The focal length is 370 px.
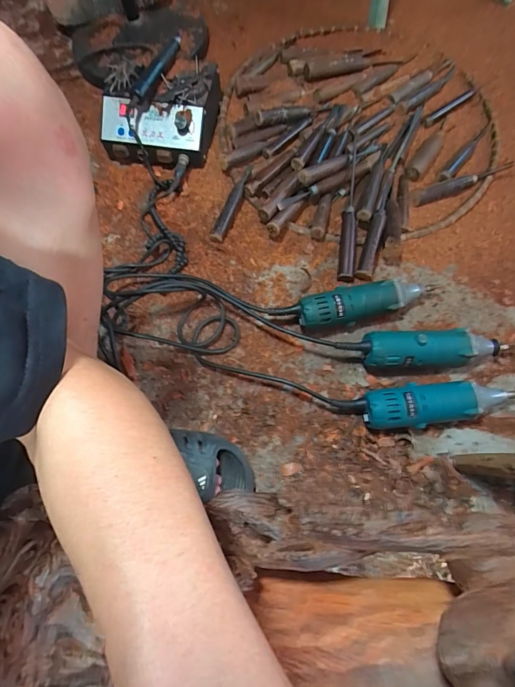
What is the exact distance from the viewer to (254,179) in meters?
0.630

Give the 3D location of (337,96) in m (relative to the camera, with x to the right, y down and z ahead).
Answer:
(0.153, -0.469, 0.699)

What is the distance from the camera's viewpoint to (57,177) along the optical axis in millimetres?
206

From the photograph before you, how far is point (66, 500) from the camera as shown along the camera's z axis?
17.2cm

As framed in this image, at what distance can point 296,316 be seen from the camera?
57.6 cm

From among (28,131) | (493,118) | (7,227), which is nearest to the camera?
(28,131)

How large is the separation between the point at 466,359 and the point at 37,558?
53.6 cm

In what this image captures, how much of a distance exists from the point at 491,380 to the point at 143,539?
0.561 meters

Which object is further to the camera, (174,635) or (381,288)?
(381,288)

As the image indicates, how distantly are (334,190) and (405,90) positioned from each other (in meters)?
0.280

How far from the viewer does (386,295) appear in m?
0.532

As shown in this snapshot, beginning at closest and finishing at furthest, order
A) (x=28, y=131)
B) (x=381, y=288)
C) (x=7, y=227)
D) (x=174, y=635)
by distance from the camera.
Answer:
1. (x=174, y=635)
2. (x=28, y=131)
3. (x=7, y=227)
4. (x=381, y=288)

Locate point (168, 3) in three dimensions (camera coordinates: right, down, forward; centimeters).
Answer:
(-17.8, -67.7, 73.1)

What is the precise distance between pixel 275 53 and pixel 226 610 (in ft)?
3.047

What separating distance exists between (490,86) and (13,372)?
37.89 inches

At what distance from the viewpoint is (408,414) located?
487 mm

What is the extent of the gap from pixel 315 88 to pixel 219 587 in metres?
0.828

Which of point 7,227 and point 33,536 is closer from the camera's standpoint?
point 7,227

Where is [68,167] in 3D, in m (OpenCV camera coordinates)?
(-0.108, -0.100, 0.209)

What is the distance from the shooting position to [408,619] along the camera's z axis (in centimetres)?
20.8

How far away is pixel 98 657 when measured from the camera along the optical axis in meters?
0.278

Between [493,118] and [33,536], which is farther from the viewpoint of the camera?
[493,118]

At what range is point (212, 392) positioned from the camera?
54.2 cm
